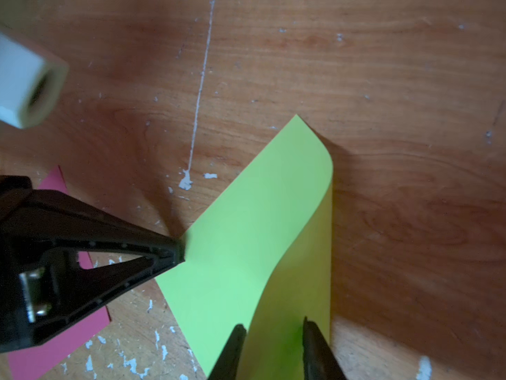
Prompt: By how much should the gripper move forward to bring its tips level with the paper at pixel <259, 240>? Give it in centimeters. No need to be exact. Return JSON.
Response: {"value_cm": 5}

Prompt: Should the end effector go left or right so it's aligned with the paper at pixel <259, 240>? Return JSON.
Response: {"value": "left"}

